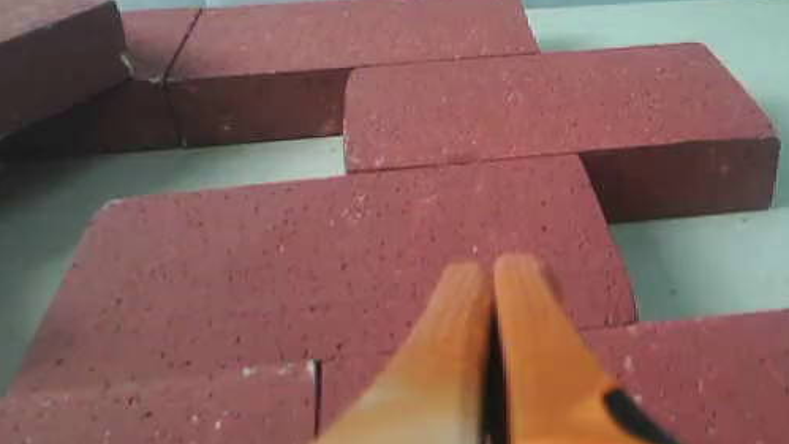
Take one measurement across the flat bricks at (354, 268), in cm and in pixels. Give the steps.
Real size: about 23.4 cm
Edges: (56, 297), (613, 243)
Size in the image = sqrt((613 - 56)^2 + (297 - 243)^2) = 560 px
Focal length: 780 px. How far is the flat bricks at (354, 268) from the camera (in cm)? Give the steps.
Distance = focal length * real size / size in the image = 780 * 23.4 / 560 = 32.6 cm
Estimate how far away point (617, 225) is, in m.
0.434
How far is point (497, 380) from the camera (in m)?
0.098
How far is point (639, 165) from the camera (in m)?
0.416
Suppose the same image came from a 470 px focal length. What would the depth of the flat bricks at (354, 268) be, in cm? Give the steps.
Distance = focal length * real size / size in the image = 470 * 23.4 / 560 = 19.6 cm
